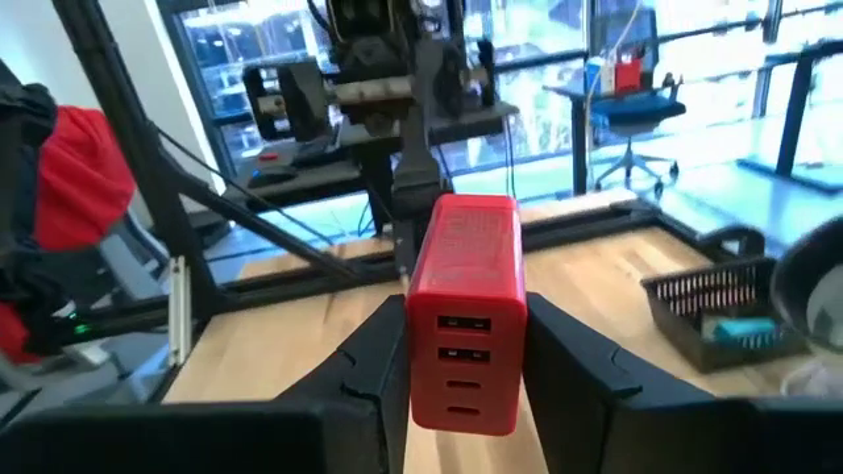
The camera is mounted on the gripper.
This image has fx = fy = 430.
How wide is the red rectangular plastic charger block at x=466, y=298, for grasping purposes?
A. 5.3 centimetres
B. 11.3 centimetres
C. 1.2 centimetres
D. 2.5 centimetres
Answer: D. 2.5 centimetres
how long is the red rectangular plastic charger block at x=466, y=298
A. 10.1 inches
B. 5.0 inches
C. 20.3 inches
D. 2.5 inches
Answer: D. 2.5 inches
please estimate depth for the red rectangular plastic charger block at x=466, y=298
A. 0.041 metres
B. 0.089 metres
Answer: B. 0.089 metres
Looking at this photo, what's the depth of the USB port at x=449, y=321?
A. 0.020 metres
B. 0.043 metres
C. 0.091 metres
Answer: C. 0.091 metres
